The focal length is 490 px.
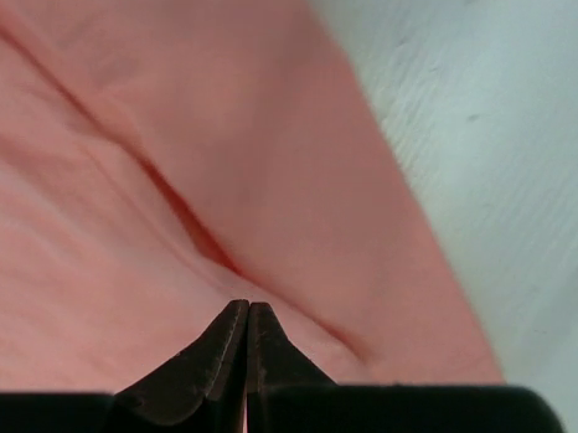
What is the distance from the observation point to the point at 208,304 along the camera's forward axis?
0.21 meters

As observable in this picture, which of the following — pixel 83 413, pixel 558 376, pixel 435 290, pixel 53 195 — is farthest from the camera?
pixel 558 376

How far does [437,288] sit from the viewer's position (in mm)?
209

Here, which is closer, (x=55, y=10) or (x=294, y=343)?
(x=55, y=10)

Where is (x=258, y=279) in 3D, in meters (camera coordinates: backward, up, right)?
(-0.205, -0.027, -0.013)

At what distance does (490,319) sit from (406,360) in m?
0.04

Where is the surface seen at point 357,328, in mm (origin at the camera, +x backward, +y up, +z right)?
(-215, -50, 31)

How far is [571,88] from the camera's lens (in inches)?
7.12

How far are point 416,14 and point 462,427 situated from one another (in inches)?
6.44

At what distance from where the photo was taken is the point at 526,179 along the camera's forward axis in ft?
0.63

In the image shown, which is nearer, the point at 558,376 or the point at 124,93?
the point at 124,93

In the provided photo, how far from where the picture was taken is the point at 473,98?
0.594ft

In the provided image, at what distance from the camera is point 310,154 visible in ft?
0.61

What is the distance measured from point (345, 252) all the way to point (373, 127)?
5.2 cm

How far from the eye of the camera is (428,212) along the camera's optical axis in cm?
19.6

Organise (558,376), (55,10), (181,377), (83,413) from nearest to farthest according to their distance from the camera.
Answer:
(83,413) < (181,377) < (55,10) < (558,376)

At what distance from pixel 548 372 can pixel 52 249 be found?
0.23 m

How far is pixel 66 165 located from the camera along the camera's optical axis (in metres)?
0.18

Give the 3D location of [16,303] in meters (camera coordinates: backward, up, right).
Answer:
(-0.204, -0.038, -0.119)

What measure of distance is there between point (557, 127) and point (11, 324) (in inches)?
9.42

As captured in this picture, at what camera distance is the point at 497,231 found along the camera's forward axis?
20.1 cm

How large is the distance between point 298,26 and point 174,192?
7.5cm

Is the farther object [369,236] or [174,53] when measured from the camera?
[369,236]
